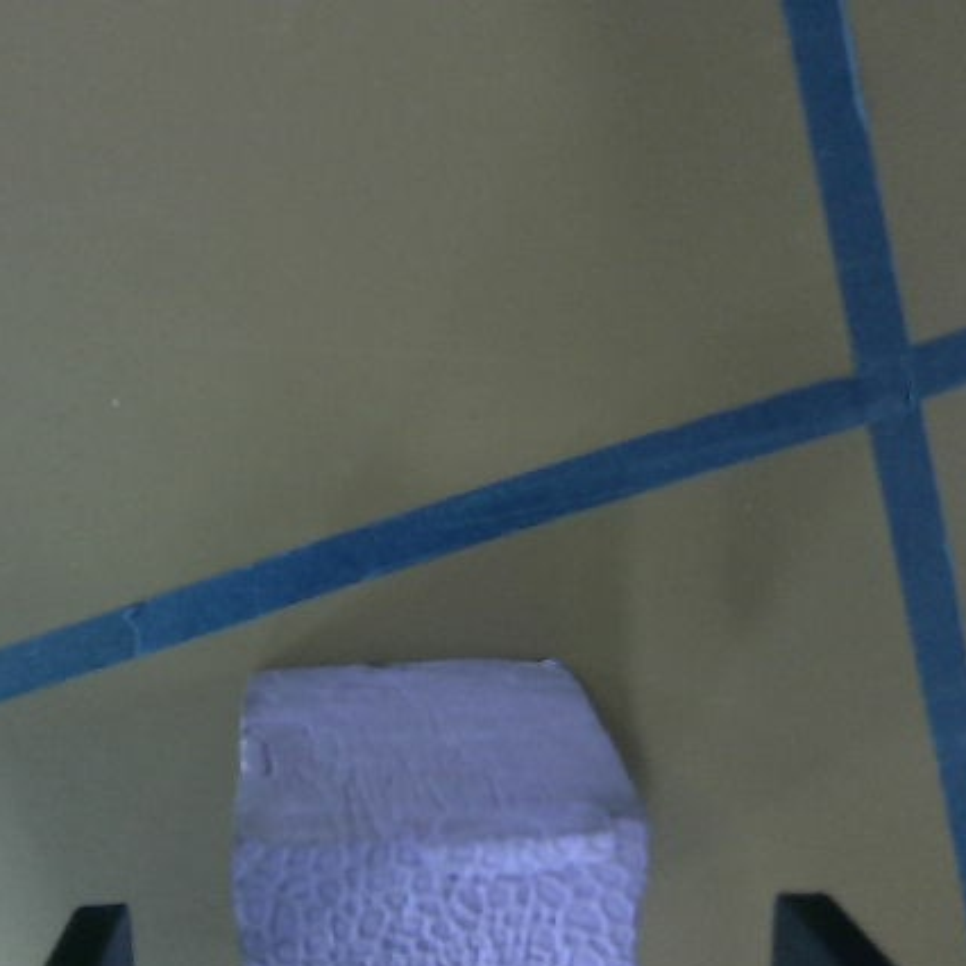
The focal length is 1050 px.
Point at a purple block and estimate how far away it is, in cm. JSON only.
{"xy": [436, 896], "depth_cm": 13.8}
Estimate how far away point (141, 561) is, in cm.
19.3
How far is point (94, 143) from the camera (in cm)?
17.6
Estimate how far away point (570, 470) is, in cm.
19.0
